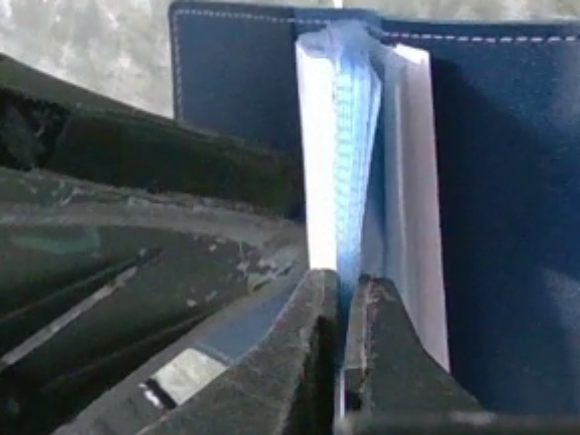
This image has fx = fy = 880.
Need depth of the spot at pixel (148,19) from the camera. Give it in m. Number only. 0.270
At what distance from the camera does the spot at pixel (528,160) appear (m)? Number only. 0.163
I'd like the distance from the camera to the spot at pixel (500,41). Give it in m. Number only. 0.162
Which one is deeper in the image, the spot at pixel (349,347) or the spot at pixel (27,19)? spot at pixel (27,19)
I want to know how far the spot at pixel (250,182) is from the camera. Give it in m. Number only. 0.214
